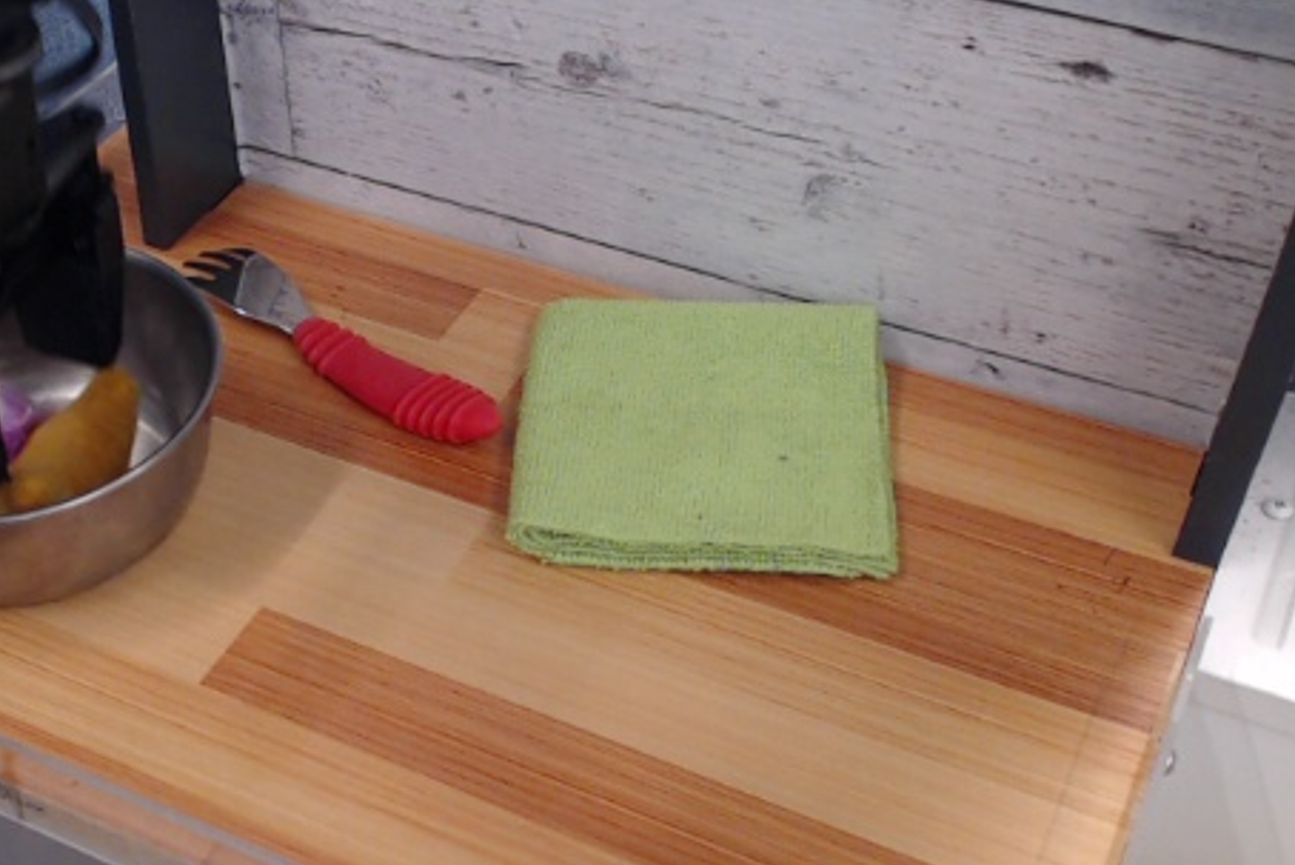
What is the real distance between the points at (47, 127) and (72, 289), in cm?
4.4
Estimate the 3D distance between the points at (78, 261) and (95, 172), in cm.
2.5
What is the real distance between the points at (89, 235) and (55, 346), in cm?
4.4
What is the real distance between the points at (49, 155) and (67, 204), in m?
0.018
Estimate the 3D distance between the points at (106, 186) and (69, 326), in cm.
4.3
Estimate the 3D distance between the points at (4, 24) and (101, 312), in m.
0.101
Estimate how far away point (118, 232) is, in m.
0.463
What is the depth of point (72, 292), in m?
0.469
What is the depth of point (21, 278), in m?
0.441
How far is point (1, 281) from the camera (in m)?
0.432
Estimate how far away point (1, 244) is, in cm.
41.5
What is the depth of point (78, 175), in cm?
45.3
